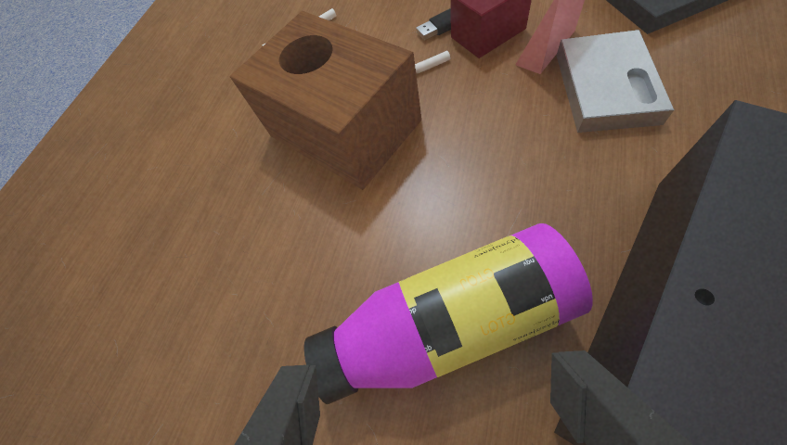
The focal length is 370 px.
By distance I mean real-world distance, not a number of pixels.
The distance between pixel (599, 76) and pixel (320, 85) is 17 cm.
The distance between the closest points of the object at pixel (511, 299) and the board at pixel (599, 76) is 8 cm.
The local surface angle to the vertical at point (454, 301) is 88°.
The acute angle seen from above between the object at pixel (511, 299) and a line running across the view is 21°.
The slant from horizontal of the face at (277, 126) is 90°.
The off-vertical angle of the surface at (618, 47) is 90°.
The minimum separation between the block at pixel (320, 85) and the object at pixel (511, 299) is 7 cm.
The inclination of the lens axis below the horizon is 62°.
